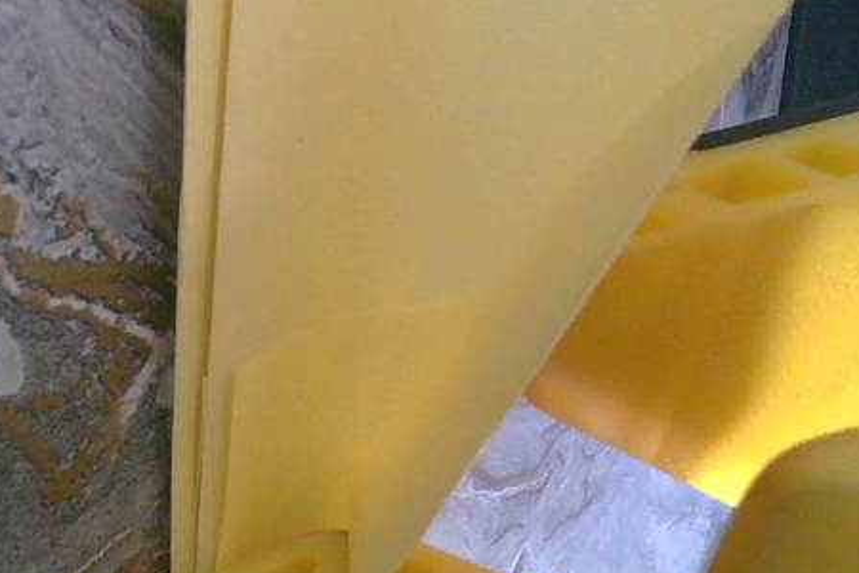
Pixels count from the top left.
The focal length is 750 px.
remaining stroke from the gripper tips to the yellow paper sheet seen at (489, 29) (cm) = 0.7
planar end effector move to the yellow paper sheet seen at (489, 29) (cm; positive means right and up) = (+1.4, +6.3)
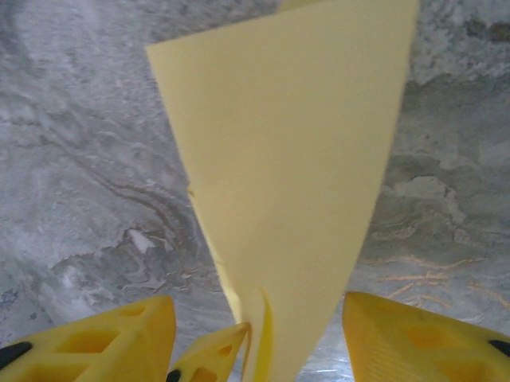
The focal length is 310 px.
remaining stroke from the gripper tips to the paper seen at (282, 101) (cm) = 2.4
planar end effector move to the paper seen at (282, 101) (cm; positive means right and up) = (+0.7, +5.7)
